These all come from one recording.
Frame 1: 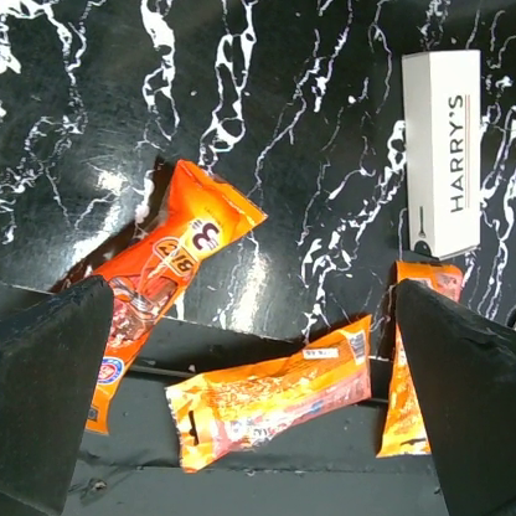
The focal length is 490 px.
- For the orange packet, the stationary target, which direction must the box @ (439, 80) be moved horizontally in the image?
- left
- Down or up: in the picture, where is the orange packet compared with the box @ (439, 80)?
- down
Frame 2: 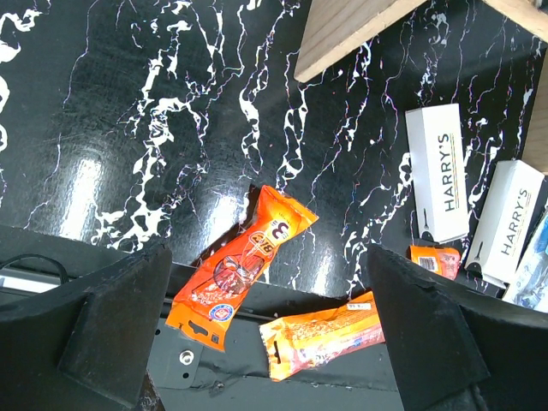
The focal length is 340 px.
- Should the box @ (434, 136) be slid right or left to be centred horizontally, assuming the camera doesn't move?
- left
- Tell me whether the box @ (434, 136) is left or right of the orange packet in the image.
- right
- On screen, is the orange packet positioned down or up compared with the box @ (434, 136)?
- down
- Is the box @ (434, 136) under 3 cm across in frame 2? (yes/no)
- no
